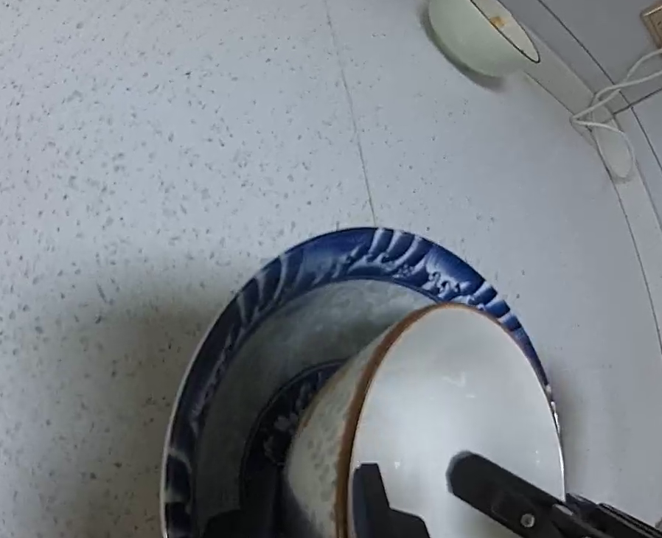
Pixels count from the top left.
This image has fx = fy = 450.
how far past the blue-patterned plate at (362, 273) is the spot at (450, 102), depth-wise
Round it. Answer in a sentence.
Subtracting the depth of the blue-patterned plate at (362, 273) from that of the spot at (450, 102) gives 18 centimeters.
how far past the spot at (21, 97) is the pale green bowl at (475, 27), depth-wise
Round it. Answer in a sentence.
Subtracting the depth of the spot at (21, 97) from that of the pale green bowl at (475, 27) gives 18 centimeters.
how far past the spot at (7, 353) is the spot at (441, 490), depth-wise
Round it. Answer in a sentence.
Subtracting the depth of the spot at (7, 353) from that of the spot at (441, 490) gives 5 centimeters.
